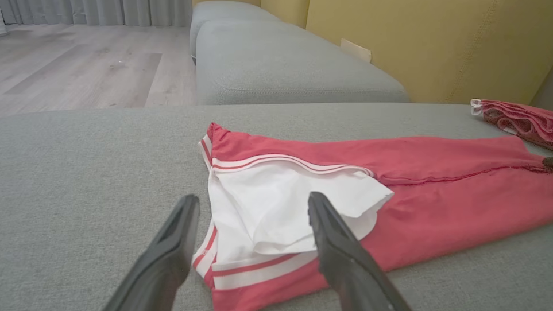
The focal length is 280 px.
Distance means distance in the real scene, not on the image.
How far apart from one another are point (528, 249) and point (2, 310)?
41.5 centimetres

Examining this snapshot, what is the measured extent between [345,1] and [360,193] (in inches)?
48.67

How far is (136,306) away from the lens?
0.06 meters

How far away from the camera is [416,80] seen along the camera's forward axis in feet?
2.77

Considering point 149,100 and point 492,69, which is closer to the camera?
point 492,69

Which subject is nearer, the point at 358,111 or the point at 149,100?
the point at 358,111

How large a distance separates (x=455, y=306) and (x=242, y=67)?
665 millimetres

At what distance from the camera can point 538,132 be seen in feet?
1.39

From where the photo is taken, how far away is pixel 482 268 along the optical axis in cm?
23.2

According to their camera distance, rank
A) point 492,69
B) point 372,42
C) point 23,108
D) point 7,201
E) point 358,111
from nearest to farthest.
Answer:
point 7,201, point 358,111, point 492,69, point 372,42, point 23,108

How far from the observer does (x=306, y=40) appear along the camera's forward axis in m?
1.11

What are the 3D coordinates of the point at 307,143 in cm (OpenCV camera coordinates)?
(3.3, -1.3, 31.5)

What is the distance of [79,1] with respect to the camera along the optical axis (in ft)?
9.94

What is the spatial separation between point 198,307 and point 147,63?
211.7cm

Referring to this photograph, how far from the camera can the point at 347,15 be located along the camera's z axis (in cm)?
121.7

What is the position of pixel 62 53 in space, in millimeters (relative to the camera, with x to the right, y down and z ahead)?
(-1636, -788, 2026)

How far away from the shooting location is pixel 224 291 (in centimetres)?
16.9

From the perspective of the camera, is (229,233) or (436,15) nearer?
(229,233)

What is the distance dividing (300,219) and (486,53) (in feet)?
2.41

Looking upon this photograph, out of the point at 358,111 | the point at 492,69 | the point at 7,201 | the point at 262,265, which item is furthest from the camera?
the point at 492,69

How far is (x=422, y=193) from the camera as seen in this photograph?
28.0 cm

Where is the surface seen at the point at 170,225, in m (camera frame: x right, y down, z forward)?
(-0.034, 0.023, 0.087)

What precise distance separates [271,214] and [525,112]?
1.504 feet
